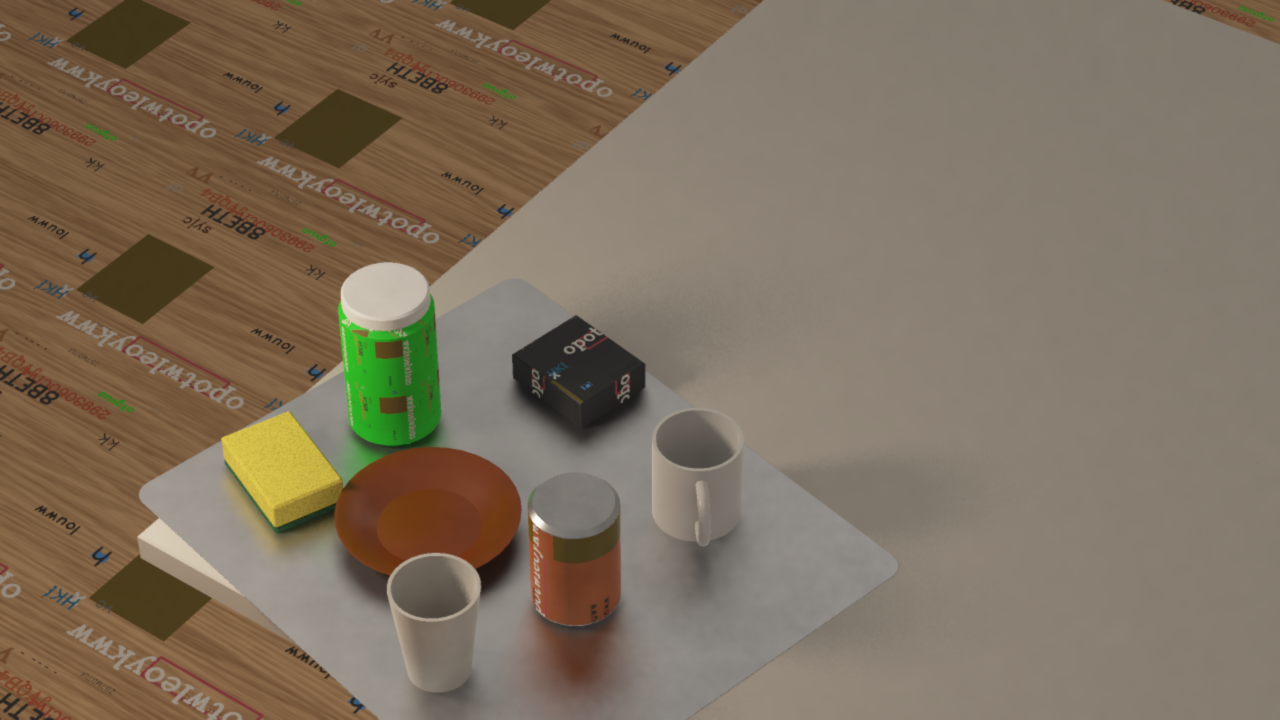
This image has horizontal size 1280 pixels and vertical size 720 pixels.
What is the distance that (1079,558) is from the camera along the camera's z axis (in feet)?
7.962

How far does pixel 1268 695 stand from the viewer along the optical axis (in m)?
2.315

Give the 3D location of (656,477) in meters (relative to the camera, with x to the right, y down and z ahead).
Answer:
(0.014, 0.098, 2.420)

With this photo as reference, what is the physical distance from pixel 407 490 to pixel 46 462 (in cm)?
123.7

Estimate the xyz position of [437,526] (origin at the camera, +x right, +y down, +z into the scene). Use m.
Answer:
(-0.170, 0.140, 2.448)

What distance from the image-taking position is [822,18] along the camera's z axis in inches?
118.00

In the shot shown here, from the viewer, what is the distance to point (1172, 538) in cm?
244.4

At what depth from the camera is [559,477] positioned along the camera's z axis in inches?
92.15

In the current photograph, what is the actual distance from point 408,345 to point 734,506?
0.305 meters

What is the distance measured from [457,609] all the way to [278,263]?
162.1cm

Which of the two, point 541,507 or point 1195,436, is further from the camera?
point 1195,436

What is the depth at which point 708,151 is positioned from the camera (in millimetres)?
2833

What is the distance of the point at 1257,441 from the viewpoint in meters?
2.531

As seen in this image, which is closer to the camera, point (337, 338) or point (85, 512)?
point (85, 512)

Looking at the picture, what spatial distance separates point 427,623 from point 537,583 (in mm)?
135

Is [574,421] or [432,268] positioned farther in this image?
[432,268]

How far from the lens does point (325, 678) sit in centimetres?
333.1
